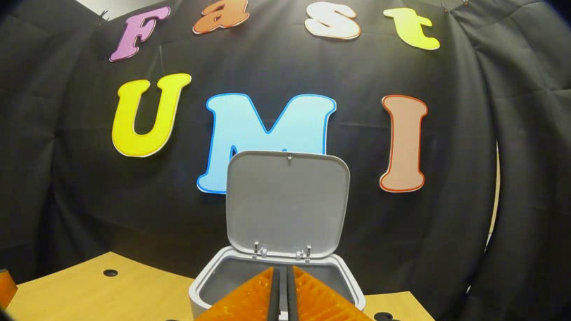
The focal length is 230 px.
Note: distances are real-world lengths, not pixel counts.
Point (x=438, y=76) lies at a distance from point (x=190, y=174) of about 823 millimeters.
The camera is separated from point (x=190, y=174) by 564 millimeters.
A string stretched from point (x=122, y=219) to point (x=184, y=59) would measure 638 millimeters.
